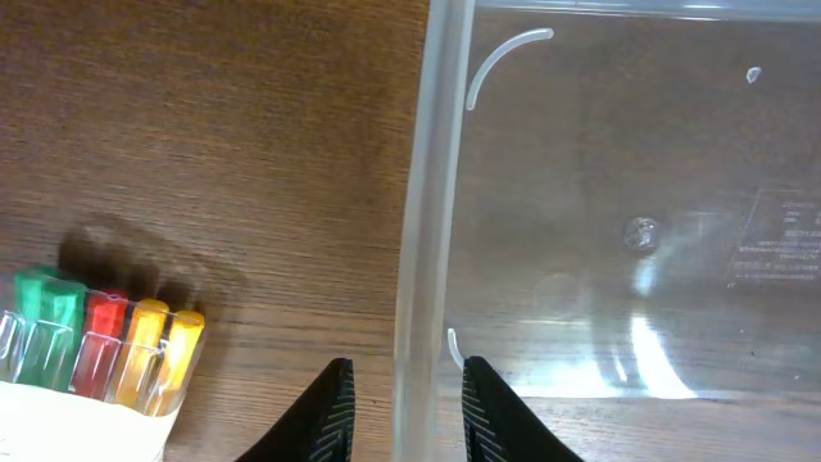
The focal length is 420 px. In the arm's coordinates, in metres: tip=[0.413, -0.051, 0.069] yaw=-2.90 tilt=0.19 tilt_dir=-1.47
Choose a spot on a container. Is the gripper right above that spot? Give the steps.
Container: at (611, 267)
Spot straight below the gripper: (404, 263)
Error right in the image ≈ 0.086 m
Error up in the image ≈ -0.002 m
Image right, in the arm's axes = (cos(yaw), sin(yaw)) = (cos(-2.90), sin(-2.90)) = (-0.971, -0.239)
Image up, in the arm's axes = (-sin(yaw), cos(yaw)) = (0.239, -0.971)
Move = error right × image right + error up × image up = 0.086 × (-0.971, -0.239) + (-0.002) × (0.239, -0.971) = (-0.084, -0.019) m
New position = tip + move = (0.413, -0.051) + (-0.084, -0.019) = (0.329, -0.070) m
Length of the move = √((-0.084)² + (-0.019)²) = 0.086 m
Lined up (within 0.02 m)? 0.086 ≥ 0.02, so no
